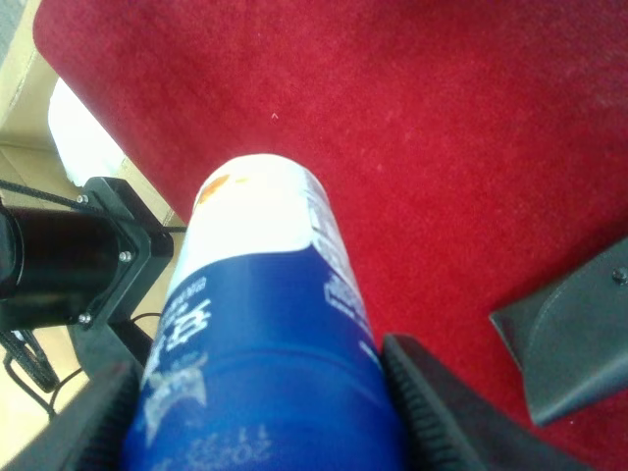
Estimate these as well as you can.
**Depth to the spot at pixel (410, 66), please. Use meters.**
0.430 meters

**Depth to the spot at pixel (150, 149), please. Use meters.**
0.572 meters

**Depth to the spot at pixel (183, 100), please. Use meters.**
0.551 meters

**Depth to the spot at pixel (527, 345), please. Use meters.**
0.368 meters

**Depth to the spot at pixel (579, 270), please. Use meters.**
0.356 meters

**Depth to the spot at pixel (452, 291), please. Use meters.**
0.409 meters

